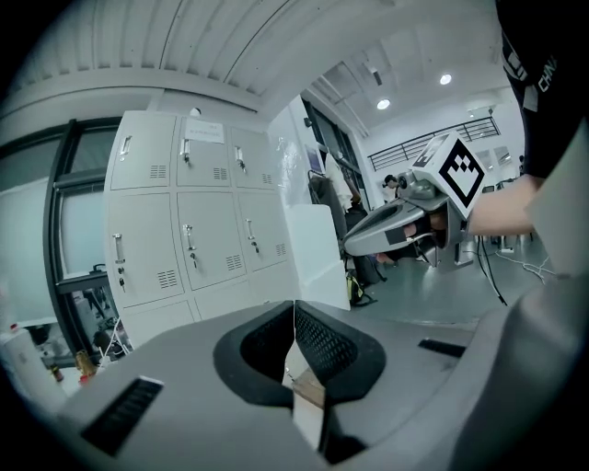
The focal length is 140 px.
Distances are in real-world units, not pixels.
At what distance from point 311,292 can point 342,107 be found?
18.598 feet

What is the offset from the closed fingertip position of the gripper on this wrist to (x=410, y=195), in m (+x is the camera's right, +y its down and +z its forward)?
(0.149, -0.104, 0.041)

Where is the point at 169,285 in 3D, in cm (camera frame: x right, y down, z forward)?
(-49.1, 21.0, 43.0)

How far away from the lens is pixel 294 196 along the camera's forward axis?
1125 millimetres

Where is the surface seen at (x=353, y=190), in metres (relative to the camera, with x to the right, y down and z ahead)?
(0.718, -0.502, 1.546)

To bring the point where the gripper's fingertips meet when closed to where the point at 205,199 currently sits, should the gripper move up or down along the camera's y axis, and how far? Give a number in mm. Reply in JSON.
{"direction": "up", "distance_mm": 212}

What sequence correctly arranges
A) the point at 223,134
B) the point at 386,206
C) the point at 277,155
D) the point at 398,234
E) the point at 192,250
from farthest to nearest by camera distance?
the point at 277,155 → the point at 223,134 → the point at 192,250 → the point at 386,206 → the point at 398,234

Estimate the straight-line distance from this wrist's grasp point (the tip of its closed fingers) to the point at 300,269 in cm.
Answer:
82.6

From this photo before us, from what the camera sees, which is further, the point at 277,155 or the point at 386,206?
the point at 277,155

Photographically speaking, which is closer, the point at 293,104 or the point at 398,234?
the point at 398,234

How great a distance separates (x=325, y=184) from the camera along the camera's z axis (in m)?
1.526

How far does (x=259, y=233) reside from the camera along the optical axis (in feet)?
2.492

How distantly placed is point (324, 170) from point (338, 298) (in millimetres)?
2068

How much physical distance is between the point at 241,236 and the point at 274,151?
742mm

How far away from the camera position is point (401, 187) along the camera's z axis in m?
0.164

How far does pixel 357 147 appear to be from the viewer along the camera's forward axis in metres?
4.835

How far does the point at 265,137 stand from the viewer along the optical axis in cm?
88.7

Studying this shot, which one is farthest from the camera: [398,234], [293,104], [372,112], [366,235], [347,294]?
[372,112]

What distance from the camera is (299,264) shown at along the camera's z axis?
2.991 feet

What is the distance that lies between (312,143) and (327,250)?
2.075 metres

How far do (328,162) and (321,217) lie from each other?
2.953ft

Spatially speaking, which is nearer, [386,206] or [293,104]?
[386,206]

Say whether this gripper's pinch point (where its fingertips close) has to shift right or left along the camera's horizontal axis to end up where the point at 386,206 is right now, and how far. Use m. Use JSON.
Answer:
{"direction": "right", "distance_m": 0.132}

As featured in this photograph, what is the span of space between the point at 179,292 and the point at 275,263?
1.678ft

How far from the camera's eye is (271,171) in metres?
0.889

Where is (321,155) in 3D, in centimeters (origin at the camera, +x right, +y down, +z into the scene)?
(65.9, -182.0, 297.4)

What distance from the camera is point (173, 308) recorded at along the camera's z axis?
16.57 inches
